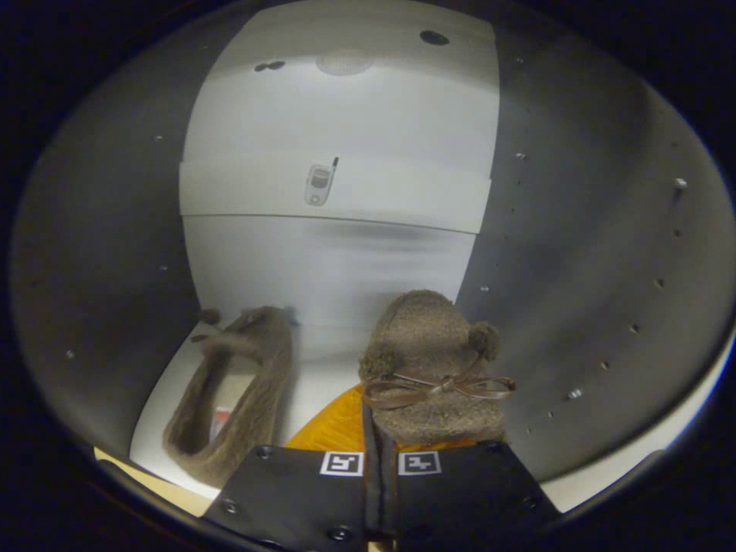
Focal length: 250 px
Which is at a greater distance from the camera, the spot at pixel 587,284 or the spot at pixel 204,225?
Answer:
spot at pixel 204,225
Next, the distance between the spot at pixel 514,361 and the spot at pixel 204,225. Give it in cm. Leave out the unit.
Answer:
34.7
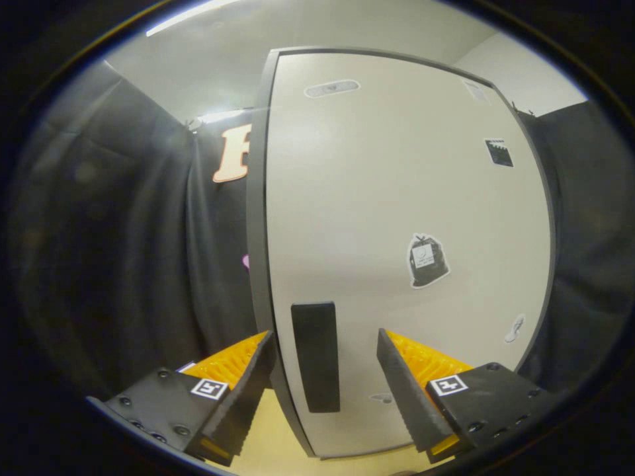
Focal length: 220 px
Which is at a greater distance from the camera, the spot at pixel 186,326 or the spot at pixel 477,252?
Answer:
spot at pixel 186,326
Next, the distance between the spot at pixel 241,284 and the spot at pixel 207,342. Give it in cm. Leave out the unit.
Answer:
34.6
